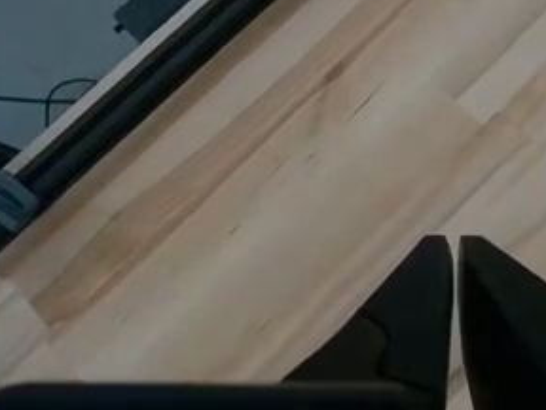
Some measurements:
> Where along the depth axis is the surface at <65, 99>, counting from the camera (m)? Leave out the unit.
1.431
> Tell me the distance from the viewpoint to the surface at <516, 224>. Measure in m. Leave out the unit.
0.336
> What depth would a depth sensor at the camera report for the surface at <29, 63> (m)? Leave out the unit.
1.474
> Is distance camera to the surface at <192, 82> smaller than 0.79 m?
Yep.
